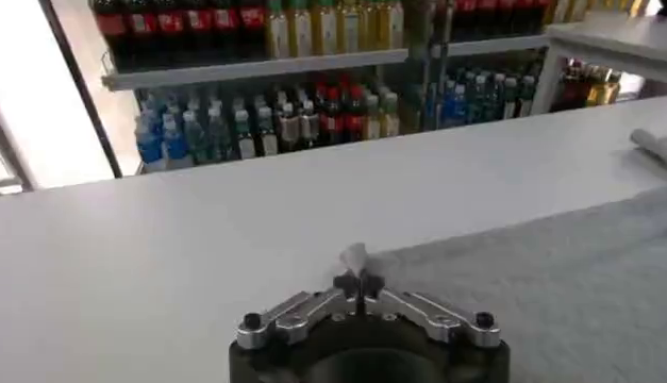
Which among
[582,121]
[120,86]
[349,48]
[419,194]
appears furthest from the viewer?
[349,48]

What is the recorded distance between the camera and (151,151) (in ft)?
3.556

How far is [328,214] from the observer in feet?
0.943

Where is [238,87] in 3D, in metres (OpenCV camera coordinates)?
(-0.344, -0.377, 1.282)

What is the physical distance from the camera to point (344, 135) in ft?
4.057

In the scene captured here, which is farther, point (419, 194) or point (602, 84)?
point (602, 84)

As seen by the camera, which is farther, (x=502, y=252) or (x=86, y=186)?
(x=86, y=186)

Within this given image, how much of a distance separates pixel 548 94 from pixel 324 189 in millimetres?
1129

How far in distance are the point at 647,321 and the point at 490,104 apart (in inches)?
50.10

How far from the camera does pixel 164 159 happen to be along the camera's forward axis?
1.114m

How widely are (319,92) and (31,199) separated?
964 millimetres

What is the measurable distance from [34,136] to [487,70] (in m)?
1.954

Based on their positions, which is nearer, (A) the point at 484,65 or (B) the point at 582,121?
(B) the point at 582,121

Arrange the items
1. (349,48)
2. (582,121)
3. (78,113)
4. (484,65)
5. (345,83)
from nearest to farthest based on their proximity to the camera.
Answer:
(582,121) < (349,48) < (345,83) < (484,65) < (78,113)

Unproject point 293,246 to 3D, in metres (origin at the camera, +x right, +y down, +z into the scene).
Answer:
(-0.030, 0.040, 0.256)

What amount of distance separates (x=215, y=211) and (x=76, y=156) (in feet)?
5.779

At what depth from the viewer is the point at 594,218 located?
273 mm

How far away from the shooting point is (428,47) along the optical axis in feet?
3.442

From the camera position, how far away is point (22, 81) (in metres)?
1.451

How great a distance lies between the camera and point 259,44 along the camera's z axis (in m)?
1.040

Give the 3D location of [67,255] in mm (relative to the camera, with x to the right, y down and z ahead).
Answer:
(-195, 47, 256)

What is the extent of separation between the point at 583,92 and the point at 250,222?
5.275ft

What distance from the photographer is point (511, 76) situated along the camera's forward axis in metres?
1.333
